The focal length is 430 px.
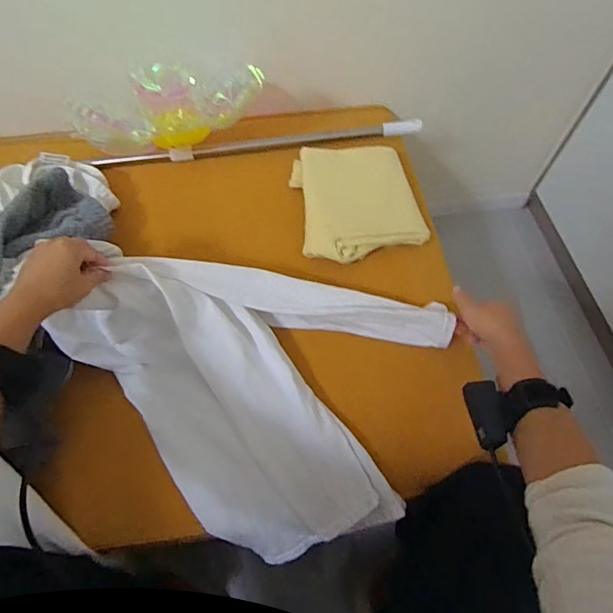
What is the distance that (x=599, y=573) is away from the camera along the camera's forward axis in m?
0.321

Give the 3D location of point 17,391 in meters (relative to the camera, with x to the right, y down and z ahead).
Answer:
(-0.329, 0.097, 0.493)

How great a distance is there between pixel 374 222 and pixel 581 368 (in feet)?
2.552

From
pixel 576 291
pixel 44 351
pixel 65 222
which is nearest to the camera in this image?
pixel 44 351

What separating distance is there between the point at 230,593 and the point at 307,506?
0.393 metres

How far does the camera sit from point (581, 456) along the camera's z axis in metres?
0.418

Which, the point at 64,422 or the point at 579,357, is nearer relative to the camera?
the point at 64,422

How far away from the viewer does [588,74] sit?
2.966 feet

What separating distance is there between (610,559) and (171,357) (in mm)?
483

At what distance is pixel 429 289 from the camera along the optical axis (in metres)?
0.675

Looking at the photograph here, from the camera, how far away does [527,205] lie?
1194 millimetres

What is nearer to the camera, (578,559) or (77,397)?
(578,559)

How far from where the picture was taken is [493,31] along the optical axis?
0.887 metres

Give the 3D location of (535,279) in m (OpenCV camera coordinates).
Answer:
(0.631, -0.075, 1.196)

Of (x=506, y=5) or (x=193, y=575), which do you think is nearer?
(x=193, y=575)

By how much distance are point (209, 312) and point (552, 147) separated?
0.963 metres

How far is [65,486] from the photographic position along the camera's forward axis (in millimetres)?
518

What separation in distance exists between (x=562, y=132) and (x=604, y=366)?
569 millimetres

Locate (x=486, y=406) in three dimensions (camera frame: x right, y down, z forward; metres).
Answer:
(0.197, 0.109, 0.475)

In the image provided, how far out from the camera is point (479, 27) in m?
0.884

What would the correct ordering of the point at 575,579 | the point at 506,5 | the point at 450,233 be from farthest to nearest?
1. the point at 450,233
2. the point at 506,5
3. the point at 575,579

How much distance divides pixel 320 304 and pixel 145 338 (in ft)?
0.777

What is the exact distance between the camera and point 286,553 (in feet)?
1.904
